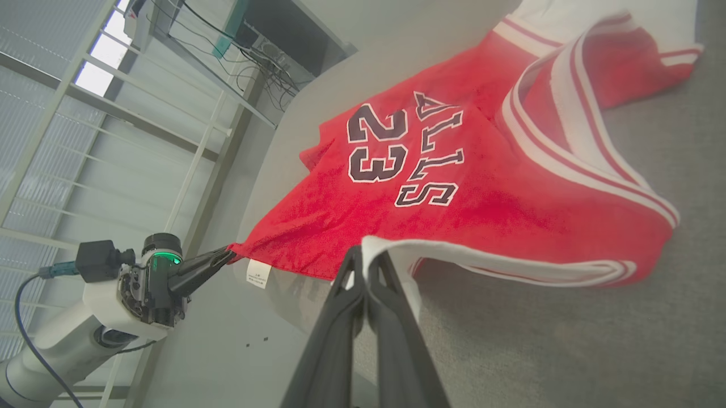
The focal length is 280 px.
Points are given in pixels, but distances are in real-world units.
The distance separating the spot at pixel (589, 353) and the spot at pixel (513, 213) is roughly 8.9 cm.
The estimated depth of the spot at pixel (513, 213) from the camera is 18.9 cm.
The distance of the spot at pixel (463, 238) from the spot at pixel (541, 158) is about 7.5 cm.
